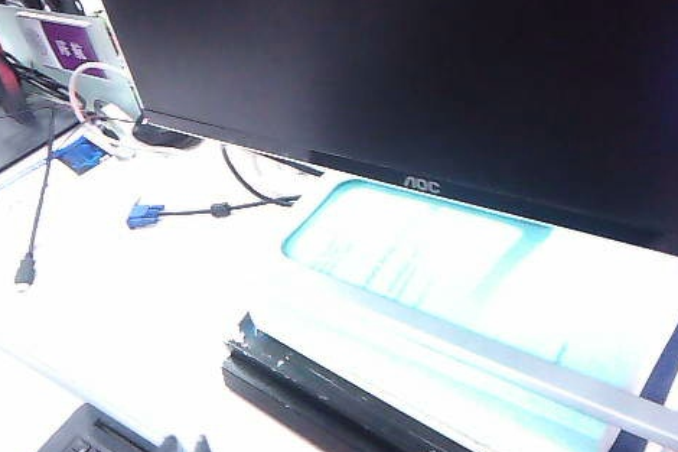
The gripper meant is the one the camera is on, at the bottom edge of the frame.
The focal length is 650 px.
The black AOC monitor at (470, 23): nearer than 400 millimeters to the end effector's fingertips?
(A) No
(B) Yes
B
